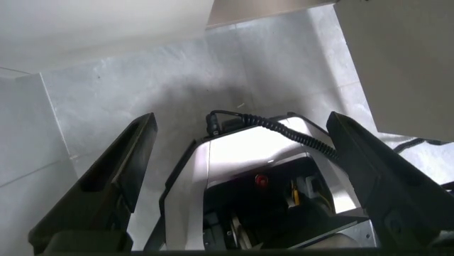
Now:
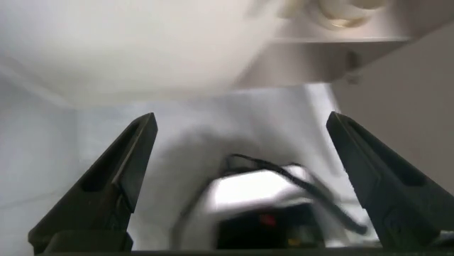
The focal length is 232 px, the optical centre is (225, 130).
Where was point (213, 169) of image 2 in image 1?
[201, 125]
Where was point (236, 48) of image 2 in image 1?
out of view
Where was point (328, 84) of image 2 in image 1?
[336, 5]
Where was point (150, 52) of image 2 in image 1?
out of view
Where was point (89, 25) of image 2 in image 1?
out of view
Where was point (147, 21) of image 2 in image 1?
out of view
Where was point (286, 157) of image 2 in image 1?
[287, 102]
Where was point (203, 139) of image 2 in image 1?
[188, 92]
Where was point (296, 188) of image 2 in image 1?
[295, 143]
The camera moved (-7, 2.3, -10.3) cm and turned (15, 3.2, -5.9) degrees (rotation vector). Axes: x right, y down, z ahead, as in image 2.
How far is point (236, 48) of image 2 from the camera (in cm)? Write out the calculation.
Match in image 1: out of view, so can't triangulate
Depth by eye ≈ 37.5 cm
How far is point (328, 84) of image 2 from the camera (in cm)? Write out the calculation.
Match in image 1: (336, 5)
Lens distortion: small
Without the rotation = (336, 5) rotated by (-15, -3.2, 5.9) degrees = (319, 87)
Shift in x = 319 - 328 = -9 px, too small to triangulate
Depth by eye ≈ 77.6 cm
